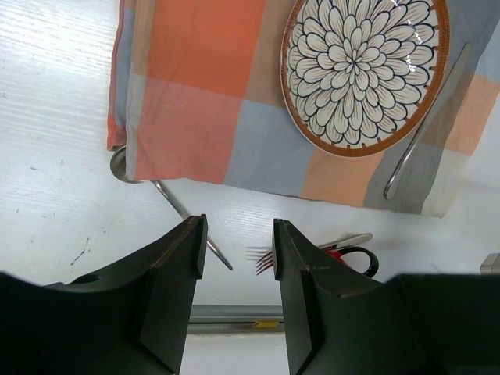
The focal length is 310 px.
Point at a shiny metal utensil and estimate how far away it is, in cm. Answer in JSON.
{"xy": [451, 81], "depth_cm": 39.6}
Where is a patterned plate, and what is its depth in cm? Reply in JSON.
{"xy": [363, 62], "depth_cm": 34.8}
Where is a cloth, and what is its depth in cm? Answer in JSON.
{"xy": [198, 112], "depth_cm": 31.5}
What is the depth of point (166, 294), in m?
0.093
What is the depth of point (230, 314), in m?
0.441
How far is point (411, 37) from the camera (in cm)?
34.9
